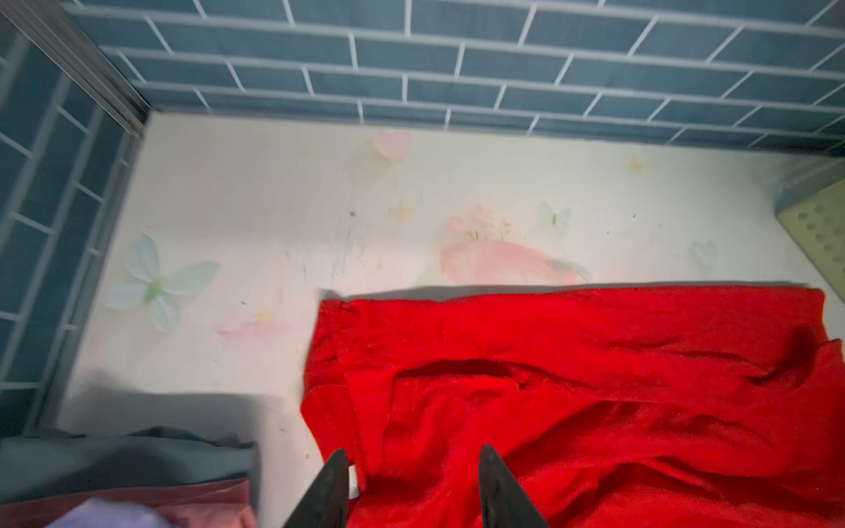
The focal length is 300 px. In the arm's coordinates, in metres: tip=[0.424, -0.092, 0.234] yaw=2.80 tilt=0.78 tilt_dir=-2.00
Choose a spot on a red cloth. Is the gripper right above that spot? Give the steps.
Red cloth: at (655, 405)
Spot straight below the gripper: (398, 395)
Gap right in the image ≈ 0.283 m
Gap up in the image ≈ -0.013 m
Image right, in the arm's axes = (cos(yaw), sin(yaw)) = (cos(2.80), sin(2.80)) = (-0.942, 0.335)
Image up, in the arm's axes = (-sin(yaw), cos(yaw)) = (-0.335, -0.942)
Move = gap right · image right + gap up · image up = 0.283 · (-0.942, 0.335) + (-0.013) · (-0.335, -0.942) = (-0.262, 0.107) m
Target = tip + move = (0.424, -0.092) + (-0.262, 0.107) = (0.162, 0.015) m
Distance to move = √((-0.262)² + 0.107²) = 0.283 m
Lined up (within 0.02 m)? 0.283 ≥ 0.02, so no
